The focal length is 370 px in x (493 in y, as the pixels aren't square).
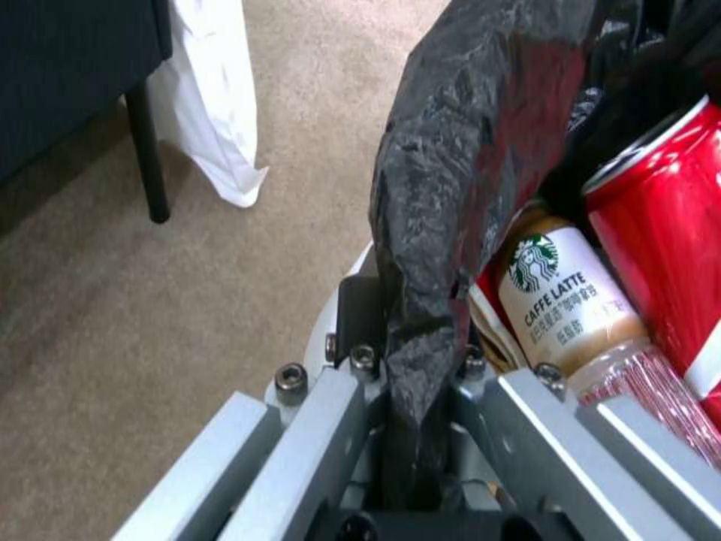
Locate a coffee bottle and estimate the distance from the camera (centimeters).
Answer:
(571, 300), 16.6 centimeters

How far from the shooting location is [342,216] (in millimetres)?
584

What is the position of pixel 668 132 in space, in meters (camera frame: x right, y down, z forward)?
(0.119, -0.039, 0.140)

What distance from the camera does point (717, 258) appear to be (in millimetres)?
135

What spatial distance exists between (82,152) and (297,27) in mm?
440

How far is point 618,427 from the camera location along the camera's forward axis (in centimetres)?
7.3

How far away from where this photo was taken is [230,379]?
1.442 feet

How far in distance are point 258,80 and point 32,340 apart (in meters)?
0.44

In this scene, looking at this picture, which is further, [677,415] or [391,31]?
[391,31]

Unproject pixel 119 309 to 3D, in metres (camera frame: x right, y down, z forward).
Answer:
(-0.287, 0.036, 0.438)

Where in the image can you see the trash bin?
(465, 187)

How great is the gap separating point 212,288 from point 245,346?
7.4 cm

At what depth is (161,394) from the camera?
1.357ft

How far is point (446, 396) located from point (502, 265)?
114 mm

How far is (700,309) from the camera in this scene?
0.455ft

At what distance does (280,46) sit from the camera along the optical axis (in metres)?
0.72

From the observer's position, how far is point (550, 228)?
18.1 cm

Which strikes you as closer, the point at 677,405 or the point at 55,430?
the point at 677,405

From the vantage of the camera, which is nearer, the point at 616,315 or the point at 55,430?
the point at 616,315
